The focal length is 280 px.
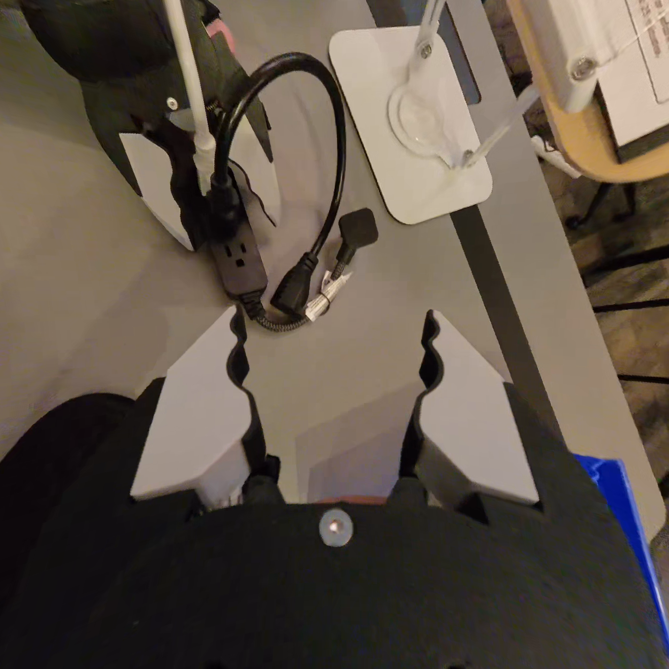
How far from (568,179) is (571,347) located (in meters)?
1.64

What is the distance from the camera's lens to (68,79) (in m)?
0.24

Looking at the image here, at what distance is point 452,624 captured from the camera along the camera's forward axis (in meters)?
0.04

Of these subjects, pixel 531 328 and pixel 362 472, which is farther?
pixel 531 328

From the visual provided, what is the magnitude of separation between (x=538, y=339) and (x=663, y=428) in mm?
2128

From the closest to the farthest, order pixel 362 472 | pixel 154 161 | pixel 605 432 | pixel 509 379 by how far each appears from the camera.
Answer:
pixel 154 161, pixel 362 472, pixel 509 379, pixel 605 432

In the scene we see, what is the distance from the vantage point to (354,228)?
0.875 ft

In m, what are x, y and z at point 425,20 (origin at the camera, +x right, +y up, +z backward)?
(0.096, 0.330, -0.295)

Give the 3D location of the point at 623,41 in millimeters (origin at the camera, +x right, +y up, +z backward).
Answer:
(172, 174, -167)

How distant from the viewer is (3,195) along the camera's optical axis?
22.3 centimetres

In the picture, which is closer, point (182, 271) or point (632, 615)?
point (632, 615)

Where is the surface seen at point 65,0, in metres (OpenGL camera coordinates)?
(-0.088, 0.109, -0.092)

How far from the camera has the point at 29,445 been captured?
0.21 metres

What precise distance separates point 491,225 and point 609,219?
187.5 cm

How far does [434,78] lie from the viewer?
1.143 feet

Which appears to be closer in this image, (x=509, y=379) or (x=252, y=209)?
(x=252, y=209)

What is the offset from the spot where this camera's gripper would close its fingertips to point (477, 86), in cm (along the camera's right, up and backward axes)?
(19.2, 31.9, -22.5)

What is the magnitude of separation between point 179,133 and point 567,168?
61.80 inches

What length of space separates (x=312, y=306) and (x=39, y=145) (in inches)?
10.24

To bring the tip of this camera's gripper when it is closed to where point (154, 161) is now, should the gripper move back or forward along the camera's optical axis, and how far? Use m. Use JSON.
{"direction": "forward", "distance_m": 0.045}

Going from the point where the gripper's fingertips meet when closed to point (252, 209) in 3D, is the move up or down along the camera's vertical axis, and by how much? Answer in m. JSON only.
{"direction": "up", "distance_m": 0.110}

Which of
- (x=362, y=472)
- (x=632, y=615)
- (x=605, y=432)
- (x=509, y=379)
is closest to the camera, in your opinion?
(x=632, y=615)

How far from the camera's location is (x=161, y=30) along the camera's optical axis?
0.336 feet

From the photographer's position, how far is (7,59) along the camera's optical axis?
0.749ft

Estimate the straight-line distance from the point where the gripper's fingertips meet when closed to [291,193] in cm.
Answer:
19.8

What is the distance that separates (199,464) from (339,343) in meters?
0.24

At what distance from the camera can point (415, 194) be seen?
1.095 feet
